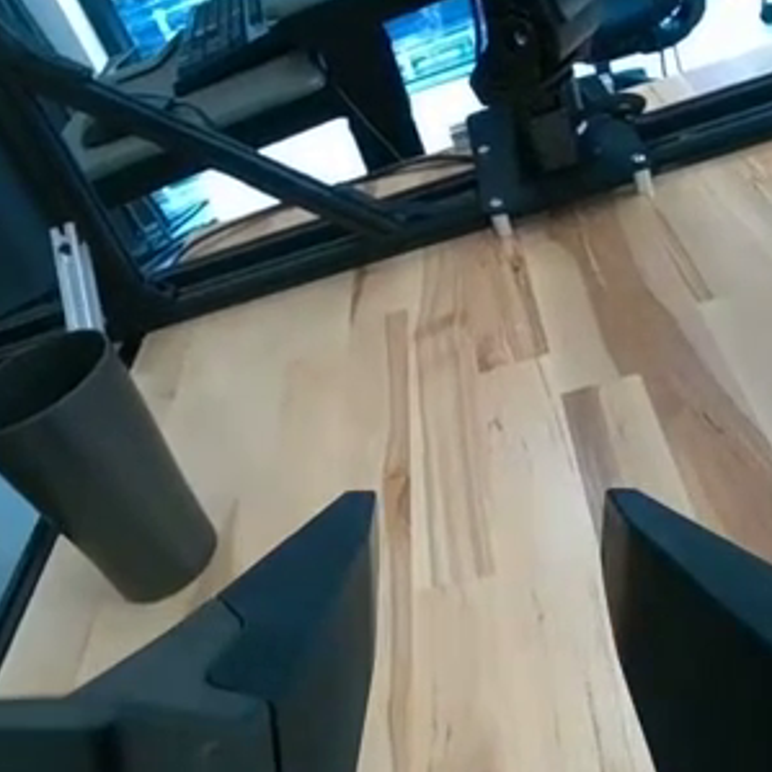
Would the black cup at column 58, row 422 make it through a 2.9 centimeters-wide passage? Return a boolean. false
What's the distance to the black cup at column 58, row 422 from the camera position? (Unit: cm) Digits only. 36.5
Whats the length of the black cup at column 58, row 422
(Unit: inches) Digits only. 5.6
